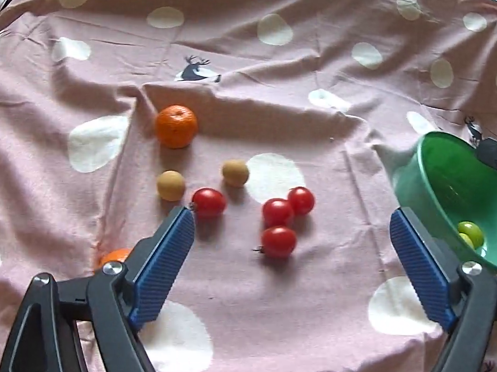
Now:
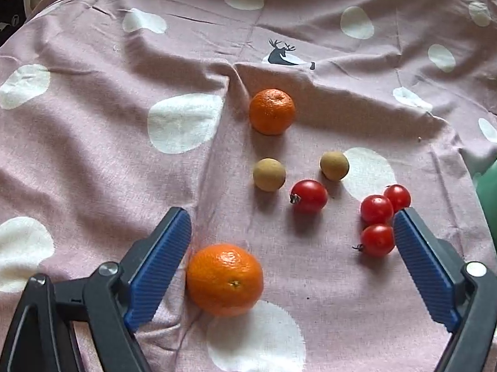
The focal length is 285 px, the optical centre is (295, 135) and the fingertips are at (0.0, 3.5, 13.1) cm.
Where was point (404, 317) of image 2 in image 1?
[315, 316]
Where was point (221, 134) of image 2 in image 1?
[129, 151]
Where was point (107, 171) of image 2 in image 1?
[36, 192]
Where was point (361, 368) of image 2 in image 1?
[268, 364]
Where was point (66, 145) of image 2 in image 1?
[6, 171]
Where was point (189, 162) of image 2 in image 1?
[97, 179]
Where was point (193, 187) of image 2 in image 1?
[99, 200]
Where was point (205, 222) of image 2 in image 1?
[114, 230]
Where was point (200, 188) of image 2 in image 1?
[106, 201]
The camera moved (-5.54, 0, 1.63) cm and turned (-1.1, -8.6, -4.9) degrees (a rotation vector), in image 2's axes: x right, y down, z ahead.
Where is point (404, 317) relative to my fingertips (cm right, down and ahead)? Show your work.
In image 1: (315, 316)
Lens distortion: too large to triangulate
Depth by eye ≈ 18.4 cm
Right of the camera ≈ 8.9 cm
Down from the camera ≈ 14.9 cm
Offset = (right, down, depth) - fingertips = (8.9, 14.9, 18.4) - (0.0, 3.5, 13.1) = (8.9, 11.4, 5.3) cm
Between the fingers? no
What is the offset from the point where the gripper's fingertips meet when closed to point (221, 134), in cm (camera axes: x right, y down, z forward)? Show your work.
In image 1: (129, 151)
Lens distortion: too large to triangulate
Depth by eye ≈ 23.1 cm
Right of the camera ≈ -6.2 cm
Down from the camera ≈ -0.1 cm
Offset = (right, down, depth) - fingertips = (-6.2, -0.1, 23.1) - (0.0, 3.5, 13.1) = (-6.2, -3.6, 10.0) cm
Between the fingers? no
